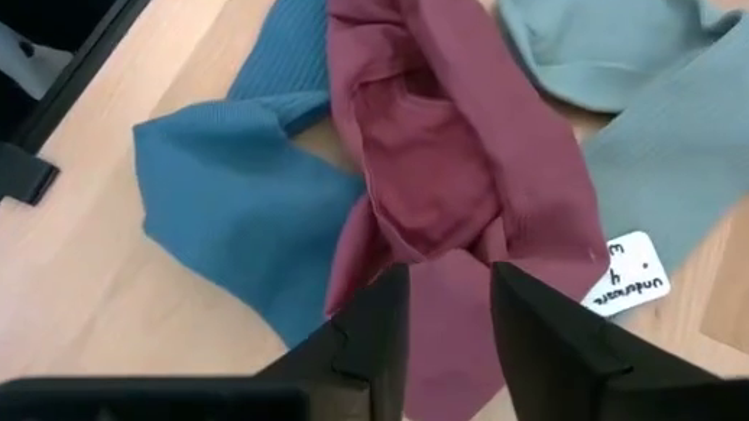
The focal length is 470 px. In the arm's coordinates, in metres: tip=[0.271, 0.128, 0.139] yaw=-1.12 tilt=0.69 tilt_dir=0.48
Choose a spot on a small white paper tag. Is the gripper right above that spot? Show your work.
Small white paper tag: at (632, 269)
Spot straight below the gripper: (433, 314)
Gap right in the image ≈ 0.109 m
Gap up in the image ≈ 0.028 m
Image right, in the arm's axes = (cos(yaw), sin(yaw)) = (cos(-1.12), sin(-1.12)) = (0.436, -0.900)
Image up, in the arm's axes = (-sin(yaw), cos(yaw)) = (0.900, 0.436)
Move = gap right × image right + gap up × image up = 0.109 × (0.436, -0.900) + 0.028 × (0.900, 0.436) = (0.073, -0.086) m
Goal = tip + move = (0.271, 0.128) + (0.073, -0.086) = (0.344, 0.042) m
Distance to move = √(0.073² + (-0.086)²) = 0.113 m
Lined up (within 0.02 m)? 0.113 ≥ 0.02, so no
